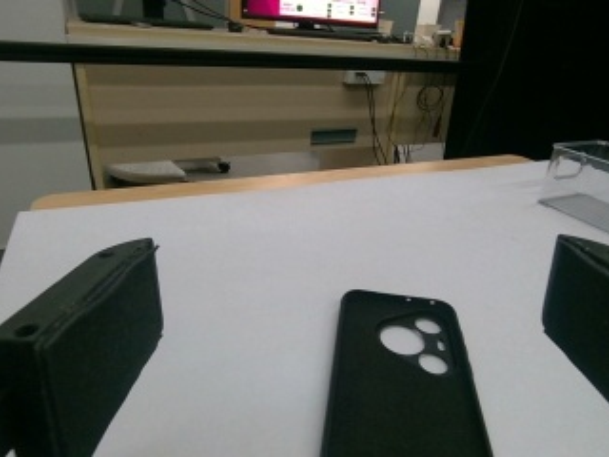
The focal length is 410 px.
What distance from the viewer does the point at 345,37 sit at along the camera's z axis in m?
1.819

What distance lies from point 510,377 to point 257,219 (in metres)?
0.257

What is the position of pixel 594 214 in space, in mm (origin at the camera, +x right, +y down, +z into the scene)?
(323, -16, 452)

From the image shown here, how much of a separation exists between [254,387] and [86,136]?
1342 mm

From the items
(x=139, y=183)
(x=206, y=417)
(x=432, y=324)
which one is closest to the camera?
(x=206, y=417)

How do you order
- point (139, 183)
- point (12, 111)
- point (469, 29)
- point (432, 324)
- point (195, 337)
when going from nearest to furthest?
point (195, 337) → point (432, 324) → point (12, 111) → point (469, 29) → point (139, 183)

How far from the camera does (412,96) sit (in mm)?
1758

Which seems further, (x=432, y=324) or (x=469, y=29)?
(x=469, y=29)

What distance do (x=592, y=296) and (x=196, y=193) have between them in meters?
0.477

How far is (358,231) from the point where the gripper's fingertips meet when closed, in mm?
294

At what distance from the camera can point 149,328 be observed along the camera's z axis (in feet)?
0.287

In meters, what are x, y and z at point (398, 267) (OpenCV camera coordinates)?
(0.080, 0.033, 0.347)

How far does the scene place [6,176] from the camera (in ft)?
4.113

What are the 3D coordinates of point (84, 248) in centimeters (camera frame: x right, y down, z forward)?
(-17.9, 1.6, 33.6)

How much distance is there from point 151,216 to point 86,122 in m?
1.106

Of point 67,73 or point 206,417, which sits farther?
point 67,73

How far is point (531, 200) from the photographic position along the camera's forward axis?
20.33 inches

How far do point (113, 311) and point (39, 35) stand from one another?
4.502 ft

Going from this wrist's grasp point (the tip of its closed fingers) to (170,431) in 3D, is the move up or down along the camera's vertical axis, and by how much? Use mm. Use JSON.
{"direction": "down", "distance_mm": 90}

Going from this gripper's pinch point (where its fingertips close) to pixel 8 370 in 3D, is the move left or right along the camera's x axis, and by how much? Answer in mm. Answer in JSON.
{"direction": "left", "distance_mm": 52}

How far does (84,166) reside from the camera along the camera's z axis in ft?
4.399

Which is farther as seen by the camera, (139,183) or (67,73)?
(139,183)

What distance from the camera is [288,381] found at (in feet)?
0.746

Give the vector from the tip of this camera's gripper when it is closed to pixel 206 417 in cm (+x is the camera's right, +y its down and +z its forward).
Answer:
(-6.0, 8.7, 9.0)

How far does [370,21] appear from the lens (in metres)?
1.831

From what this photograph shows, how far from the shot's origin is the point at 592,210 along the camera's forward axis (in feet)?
1.487
